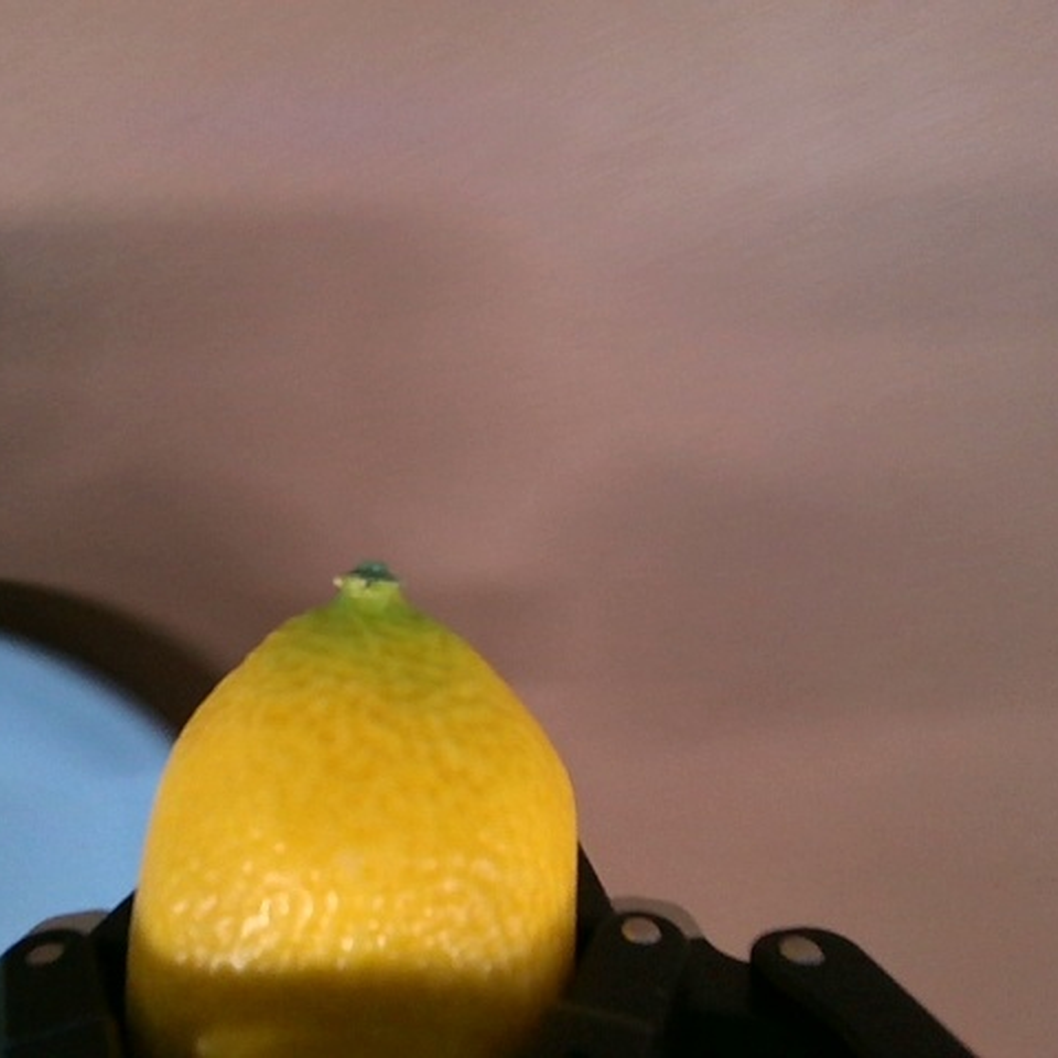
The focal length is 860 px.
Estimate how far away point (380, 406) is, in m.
0.23
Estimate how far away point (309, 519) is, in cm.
23.7
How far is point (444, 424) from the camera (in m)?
0.23
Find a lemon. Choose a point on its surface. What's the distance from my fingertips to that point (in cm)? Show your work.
Where the fingertips would meet: pixel (383, 843), depth ≈ 16.4 cm
Lemon: pixel (358, 882), depth ≈ 9.0 cm
Forward = object depth − fingertip depth = 9.0 − 16.4 = -7.4 cm
Right of the fingertips ≈ 0.2 cm
Down from the fingertips ≈ -2.3 cm
Straight-line distance = √(forward² + right² + down²) = √((-7.4)² + 0.2² + (-2.3)²) = 7.8 cm
